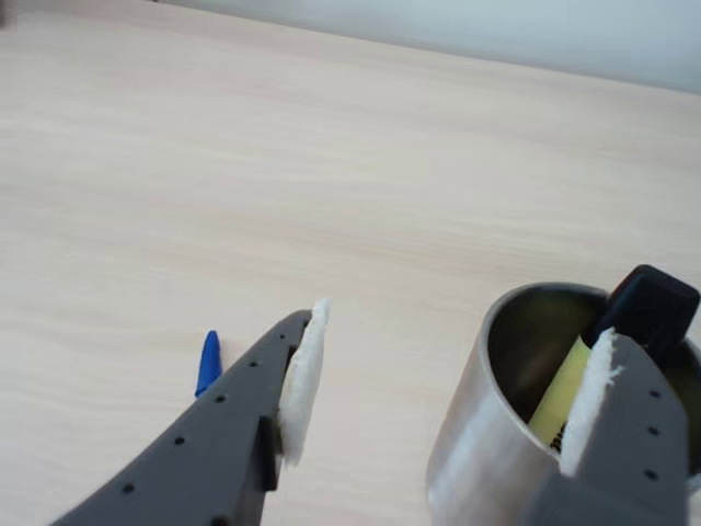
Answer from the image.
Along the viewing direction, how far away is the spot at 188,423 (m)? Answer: Roughly 0.075 m.
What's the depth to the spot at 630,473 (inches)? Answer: It's about 2.5 in away.
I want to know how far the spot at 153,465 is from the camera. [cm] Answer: About 6.6 cm from the camera.
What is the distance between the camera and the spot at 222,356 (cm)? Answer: 25.7 cm or so.
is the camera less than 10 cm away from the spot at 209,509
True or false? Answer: true
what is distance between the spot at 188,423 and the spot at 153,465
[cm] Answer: Around 1.0 cm.
